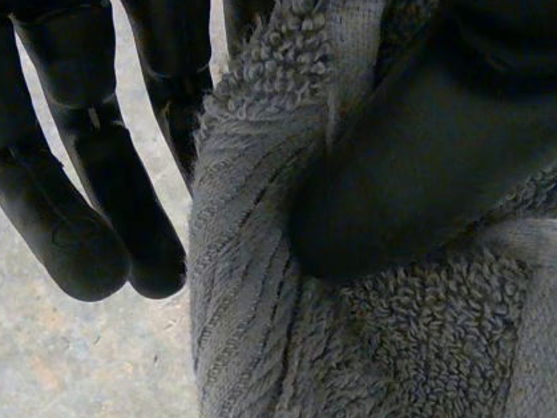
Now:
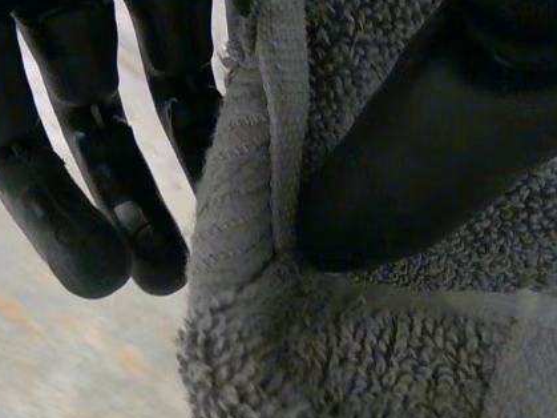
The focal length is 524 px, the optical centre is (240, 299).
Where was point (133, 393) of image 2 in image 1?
out of view
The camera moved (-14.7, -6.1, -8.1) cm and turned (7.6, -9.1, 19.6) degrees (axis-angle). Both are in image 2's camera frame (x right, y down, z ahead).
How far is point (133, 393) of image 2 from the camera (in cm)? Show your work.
Match in image 1: out of view, so can't triangulate
Estimated depth ≈ 63.7 cm
